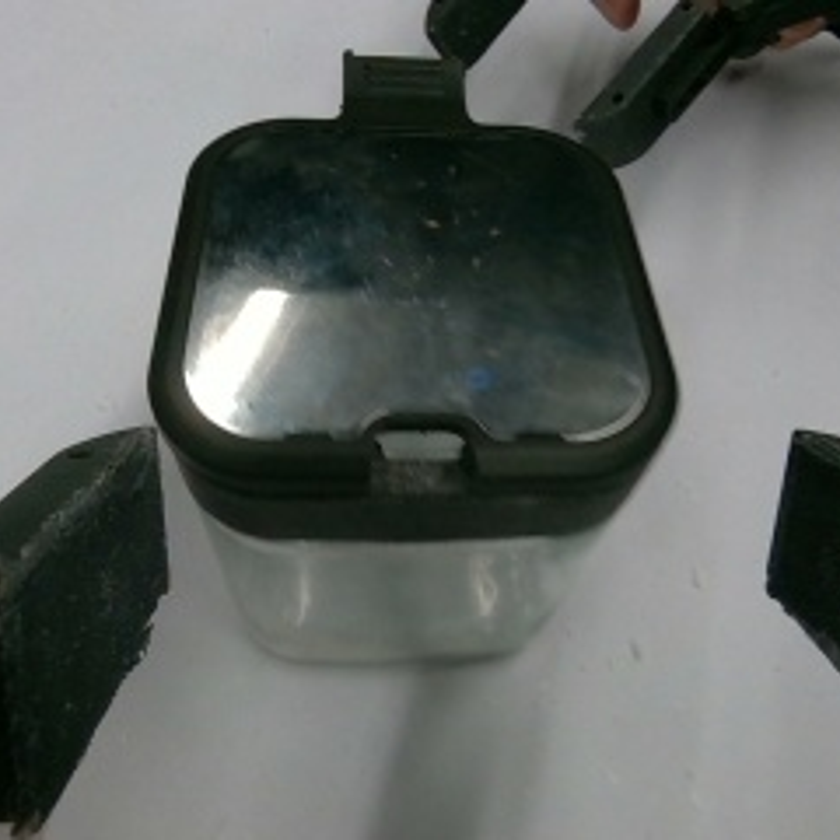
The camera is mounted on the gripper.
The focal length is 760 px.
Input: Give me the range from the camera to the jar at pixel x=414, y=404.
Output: 3.9 in.
